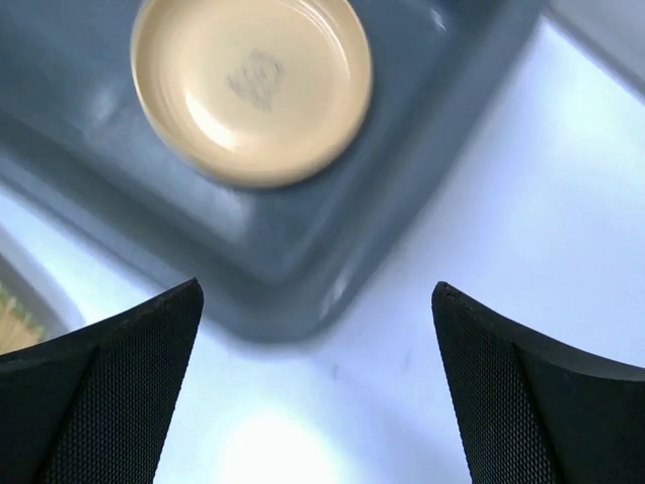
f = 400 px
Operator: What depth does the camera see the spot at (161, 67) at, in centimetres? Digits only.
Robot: 32.5
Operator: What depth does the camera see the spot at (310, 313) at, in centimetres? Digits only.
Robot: 35.5
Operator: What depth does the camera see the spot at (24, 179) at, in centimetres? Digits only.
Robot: 32.4
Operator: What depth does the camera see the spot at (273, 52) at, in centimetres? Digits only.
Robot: 34.3
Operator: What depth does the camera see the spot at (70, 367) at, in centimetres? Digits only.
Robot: 7.5
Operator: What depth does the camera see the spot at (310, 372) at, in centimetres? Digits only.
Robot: 35.3
